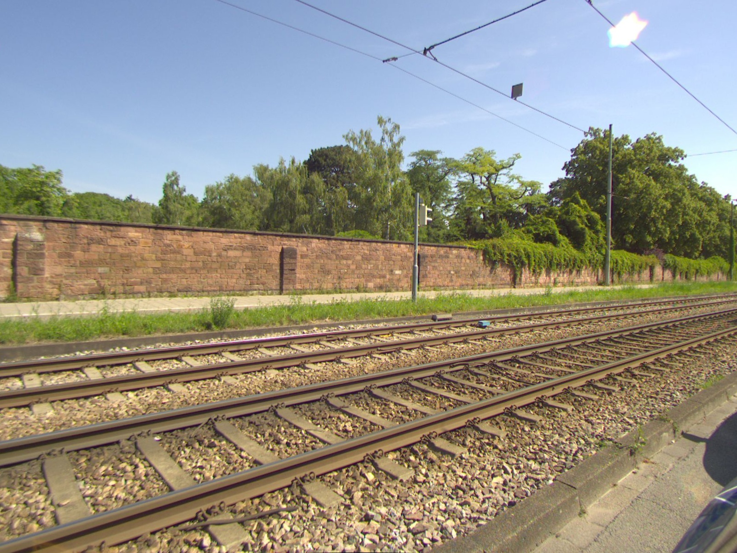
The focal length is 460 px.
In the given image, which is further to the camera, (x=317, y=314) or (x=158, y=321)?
(x=317, y=314)

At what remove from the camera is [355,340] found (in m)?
8.98

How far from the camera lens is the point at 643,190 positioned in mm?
46039

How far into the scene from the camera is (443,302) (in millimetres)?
13223

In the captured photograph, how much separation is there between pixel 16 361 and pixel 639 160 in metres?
54.6

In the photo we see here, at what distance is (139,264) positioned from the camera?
42.1 feet

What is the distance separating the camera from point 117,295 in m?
12.5

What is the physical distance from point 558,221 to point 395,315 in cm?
2598

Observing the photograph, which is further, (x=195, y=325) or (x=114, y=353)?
(x=195, y=325)

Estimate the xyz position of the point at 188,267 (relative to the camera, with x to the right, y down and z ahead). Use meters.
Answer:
(-5.44, -0.27, 13.73)

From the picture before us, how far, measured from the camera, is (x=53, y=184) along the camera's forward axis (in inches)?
2453

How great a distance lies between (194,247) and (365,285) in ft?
22.6

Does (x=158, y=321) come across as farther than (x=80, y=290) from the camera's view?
No

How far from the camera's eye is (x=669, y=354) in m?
8.12

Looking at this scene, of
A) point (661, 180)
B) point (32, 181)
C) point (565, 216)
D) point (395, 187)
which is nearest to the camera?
point (565, 216)

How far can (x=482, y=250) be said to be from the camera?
23.5 metres

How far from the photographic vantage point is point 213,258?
14228 mm

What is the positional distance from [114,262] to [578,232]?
28893 millimetres

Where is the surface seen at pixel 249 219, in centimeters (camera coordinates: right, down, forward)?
(-1624, -745, 6206)

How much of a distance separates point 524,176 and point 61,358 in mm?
46017

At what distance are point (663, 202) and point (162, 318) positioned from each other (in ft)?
163

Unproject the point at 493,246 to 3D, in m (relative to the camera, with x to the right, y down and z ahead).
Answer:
(6.48, -1.49, 23.85)

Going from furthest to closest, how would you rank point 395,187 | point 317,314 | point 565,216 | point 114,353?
point 395,187 > point 565,216 > point 317,314 > point 114,353
